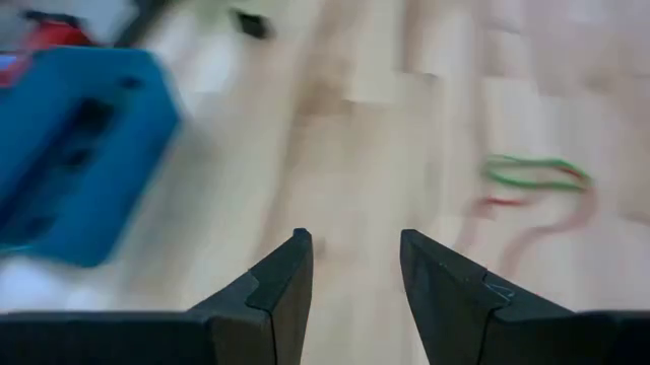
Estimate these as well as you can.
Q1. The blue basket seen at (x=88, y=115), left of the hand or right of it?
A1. Left.

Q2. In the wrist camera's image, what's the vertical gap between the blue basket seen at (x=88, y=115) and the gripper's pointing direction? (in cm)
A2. Up: 1.0 centimetres.

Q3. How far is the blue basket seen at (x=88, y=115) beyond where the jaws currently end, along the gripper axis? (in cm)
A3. 23.5 centimetres.

